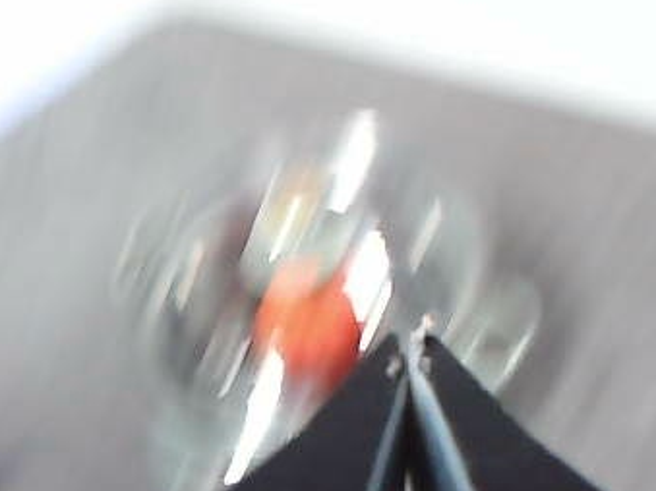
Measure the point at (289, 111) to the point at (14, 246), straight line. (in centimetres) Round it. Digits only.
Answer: 30
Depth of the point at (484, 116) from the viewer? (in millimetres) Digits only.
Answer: 886
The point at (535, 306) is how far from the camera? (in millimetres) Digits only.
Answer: 712
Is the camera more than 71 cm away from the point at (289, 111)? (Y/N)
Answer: Y.
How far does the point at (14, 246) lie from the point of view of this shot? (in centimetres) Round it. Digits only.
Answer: 86
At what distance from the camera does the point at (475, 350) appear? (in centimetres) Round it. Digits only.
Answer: 55
